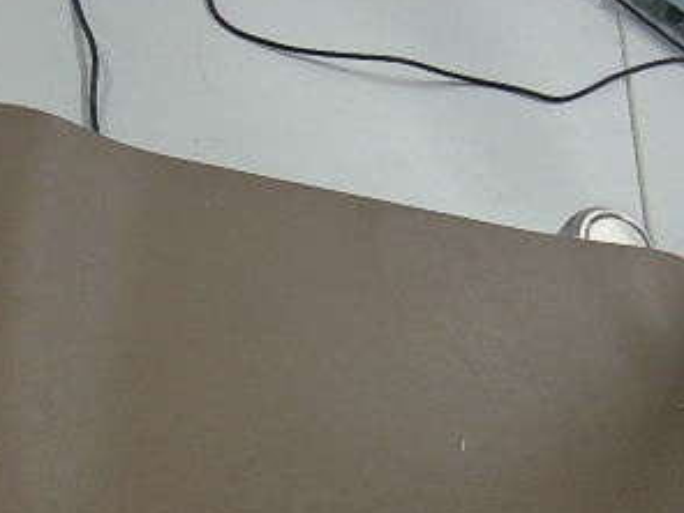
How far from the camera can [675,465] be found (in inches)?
17.51

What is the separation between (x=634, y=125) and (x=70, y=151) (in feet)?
1.34

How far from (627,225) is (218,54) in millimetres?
251

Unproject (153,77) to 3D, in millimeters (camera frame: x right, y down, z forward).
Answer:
(-106, -100, 610)

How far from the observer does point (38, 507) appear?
0.36 meters

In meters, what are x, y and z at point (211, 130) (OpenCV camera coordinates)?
(-0.073, -0.070, 0.603)

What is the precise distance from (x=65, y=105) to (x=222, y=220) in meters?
0.19

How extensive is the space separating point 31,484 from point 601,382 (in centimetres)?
23.8

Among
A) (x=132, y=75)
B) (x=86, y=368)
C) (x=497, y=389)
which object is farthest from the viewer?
(x=132, y=75)

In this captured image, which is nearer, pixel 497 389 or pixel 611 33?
pixel 497 389

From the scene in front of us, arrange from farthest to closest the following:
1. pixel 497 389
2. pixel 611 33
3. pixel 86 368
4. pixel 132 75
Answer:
1. pixel 611 33
2. pixel 132 75
3. pixel 497 389
4. pixel 86 368

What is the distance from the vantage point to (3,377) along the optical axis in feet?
1.24

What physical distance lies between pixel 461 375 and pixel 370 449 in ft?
0.18

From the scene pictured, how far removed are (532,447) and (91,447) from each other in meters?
0.17

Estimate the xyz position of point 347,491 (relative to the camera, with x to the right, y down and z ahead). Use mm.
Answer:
(2, 87, 395)

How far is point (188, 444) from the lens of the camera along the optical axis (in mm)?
385

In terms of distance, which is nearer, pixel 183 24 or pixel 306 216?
pixel 306 216

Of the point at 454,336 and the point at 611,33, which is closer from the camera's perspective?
the point at 454,336

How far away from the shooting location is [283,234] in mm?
446

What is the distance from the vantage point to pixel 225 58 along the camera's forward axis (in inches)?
24.91

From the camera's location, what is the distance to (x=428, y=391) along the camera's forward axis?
428 millimetres

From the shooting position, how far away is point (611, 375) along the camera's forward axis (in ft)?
1.50

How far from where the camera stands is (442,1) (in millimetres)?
713
